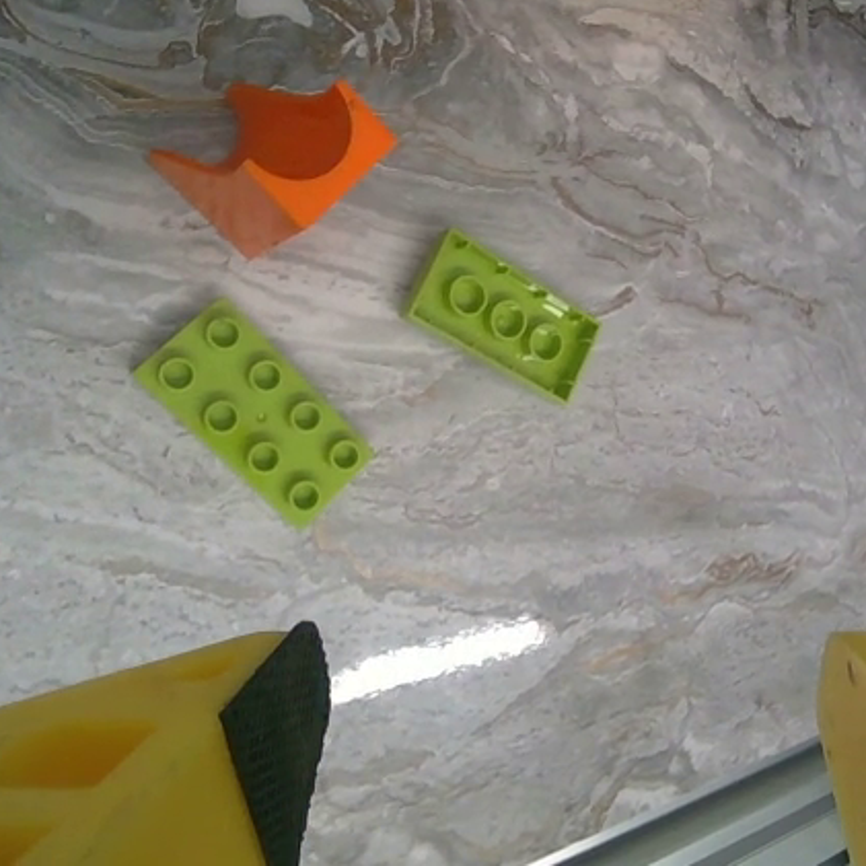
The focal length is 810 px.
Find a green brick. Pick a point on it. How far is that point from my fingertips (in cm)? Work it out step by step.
Where the fingertips would meet: at (566, 677), depth ≈ 9.3 cm
Green brick: at (219, 373), depth ≈ 22.2 cm
Forward = object depth - fingertip depth = 22.2 - 9.3 = 12.9 cm
Right of the fingertips ≈ -9.4 cm
Down from the fingertips ≈ -3.5 cm
Straight-line distance = √(forward² + right² + down²) = √(12.9² + (-9.4)² + (-3.5)²) = 16.3 cm
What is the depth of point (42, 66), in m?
0.206
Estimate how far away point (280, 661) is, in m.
0.081
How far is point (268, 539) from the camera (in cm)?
23.6
